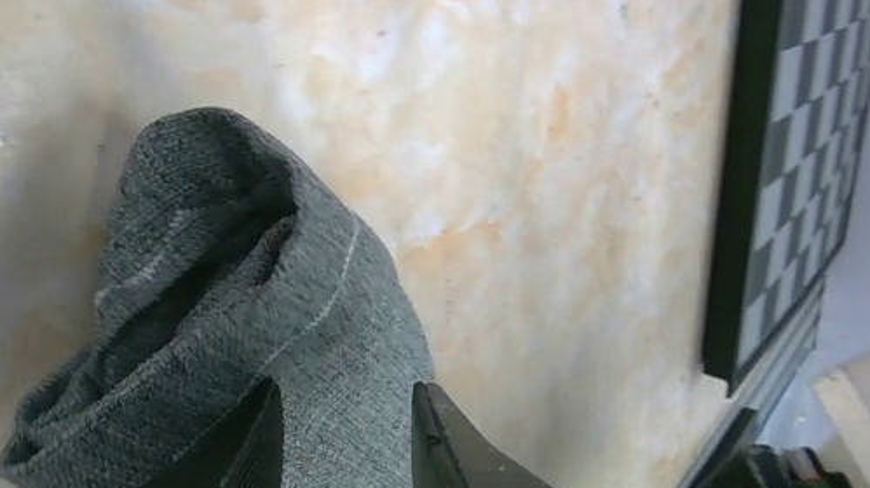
1. What lateral offset do the fingertips have to make up to be aligned with the grey cloth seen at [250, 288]?
1.7 cm to the left
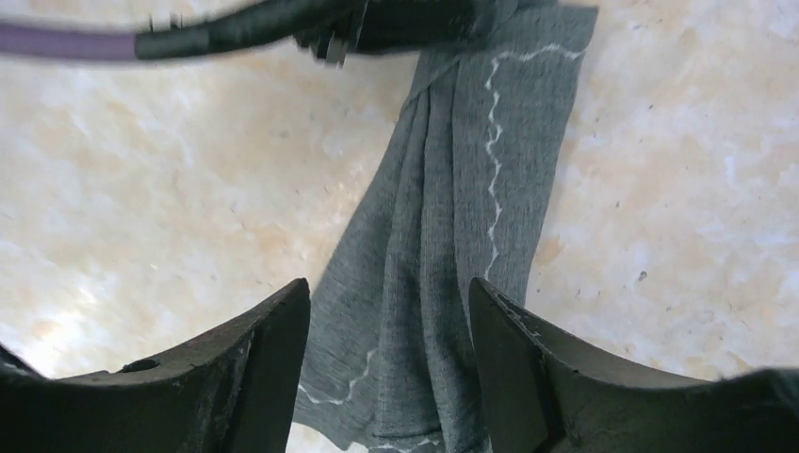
2. What lateral offset do the fingertips have to make up to be aligned with the grey cloth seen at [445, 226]?
2.7 cm to the right
